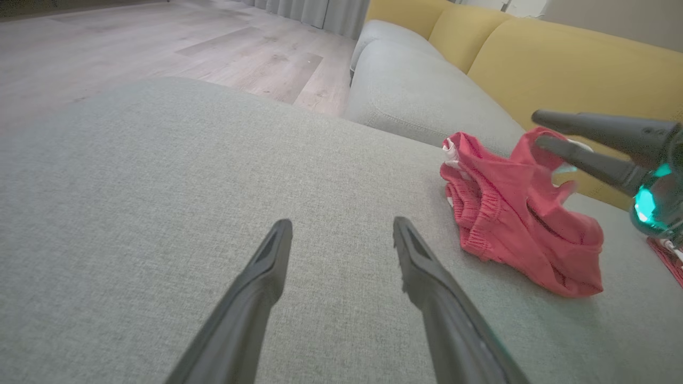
Q1. Which one is deeper in the image, the yellow backrest at (x=534, y=58) or the point at (x=116, y=30)?
A1. the point at (x=116, y=30)

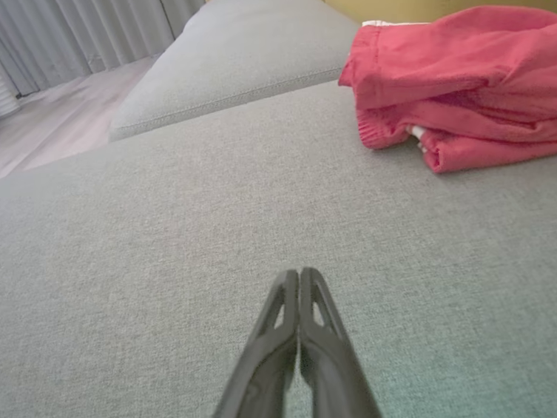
Q2. Which one is deeper in the image, the point at (x=63, y=75) or the garment at (x=524, y=81)?
A2. the point at (x=63, y=75)

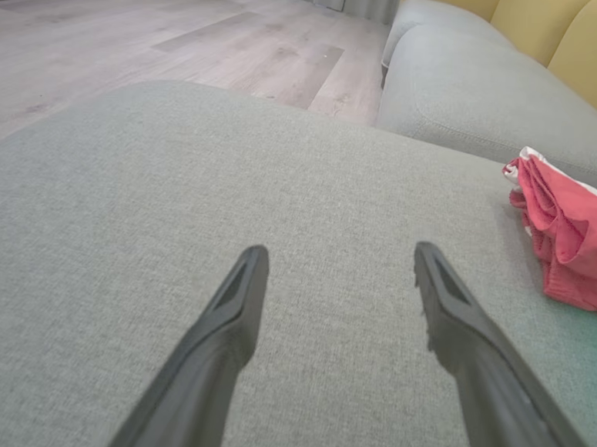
Q3. Which one is deeper in the image, the point at (x=360, y=102) or the point at (x=286, y=342)?
A3. the point at (x=360, y=102)

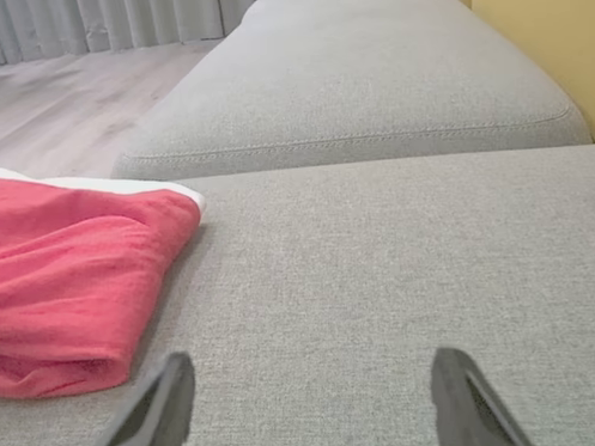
Q4. Which one is deeper in the image, the point at (x=334, y=323) or the point at (x=341, y=86)?
A4. the point at (x=341, y=86)

